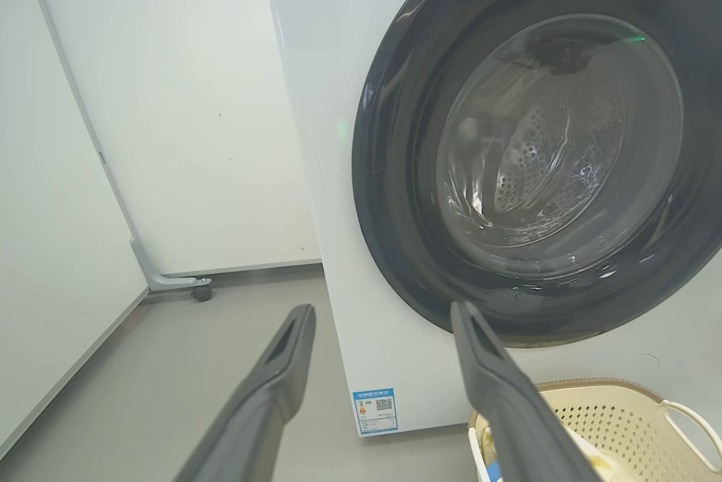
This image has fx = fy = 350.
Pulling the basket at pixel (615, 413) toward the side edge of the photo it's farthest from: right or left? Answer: left
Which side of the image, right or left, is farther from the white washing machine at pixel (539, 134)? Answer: left
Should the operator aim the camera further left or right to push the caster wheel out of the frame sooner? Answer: right
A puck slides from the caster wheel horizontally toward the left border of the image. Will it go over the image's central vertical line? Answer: no
